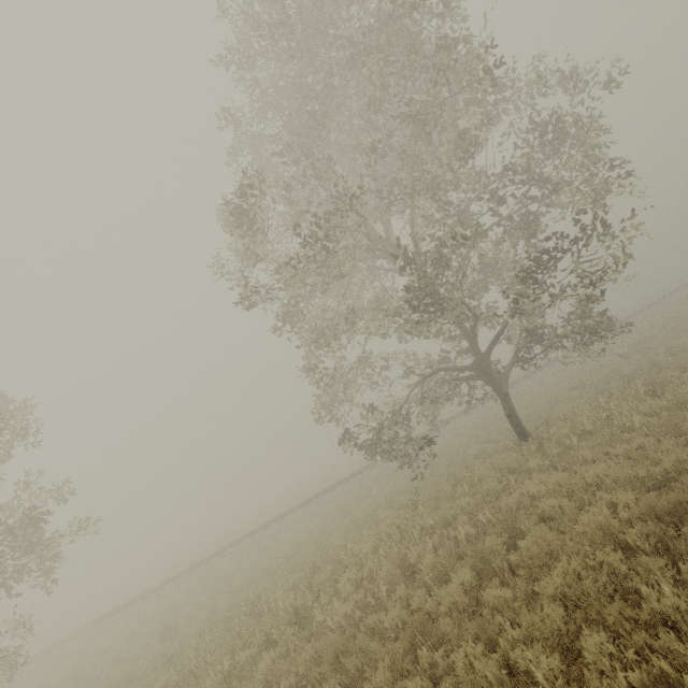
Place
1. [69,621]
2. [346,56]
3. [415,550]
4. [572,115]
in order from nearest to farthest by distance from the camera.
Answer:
[415,550]
[346,56]
[572,115]
[69,621]

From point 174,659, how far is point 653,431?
1438 centimetres

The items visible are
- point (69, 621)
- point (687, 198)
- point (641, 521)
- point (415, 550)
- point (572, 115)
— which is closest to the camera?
point (641, 521)

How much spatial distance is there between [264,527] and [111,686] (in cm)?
1288

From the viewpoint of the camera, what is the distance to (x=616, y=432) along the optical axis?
8.86 metres

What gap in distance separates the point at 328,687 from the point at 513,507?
554cm

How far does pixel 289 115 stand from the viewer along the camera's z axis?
12.2 metres

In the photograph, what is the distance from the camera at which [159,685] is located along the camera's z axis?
8.73 metres

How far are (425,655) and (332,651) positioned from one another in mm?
1823

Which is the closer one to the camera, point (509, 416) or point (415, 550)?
point (415, 550)

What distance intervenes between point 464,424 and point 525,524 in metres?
18.2

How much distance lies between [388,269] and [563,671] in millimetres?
13292

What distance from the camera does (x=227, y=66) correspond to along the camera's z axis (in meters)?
11.8

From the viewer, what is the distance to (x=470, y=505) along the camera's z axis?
991 cm

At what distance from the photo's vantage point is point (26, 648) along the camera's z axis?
3147 centimetres

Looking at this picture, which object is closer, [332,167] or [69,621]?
[332,167]

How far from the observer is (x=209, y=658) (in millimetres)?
8734

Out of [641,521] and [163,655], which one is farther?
[163,655]

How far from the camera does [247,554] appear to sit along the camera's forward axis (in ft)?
64.0

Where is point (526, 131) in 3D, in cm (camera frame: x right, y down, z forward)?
(596, -694, 1125)

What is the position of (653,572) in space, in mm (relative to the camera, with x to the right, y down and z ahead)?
(4201, 3105, 4676)

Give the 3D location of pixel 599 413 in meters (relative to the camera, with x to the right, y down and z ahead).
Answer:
(8.20, 2.23, 11.05)
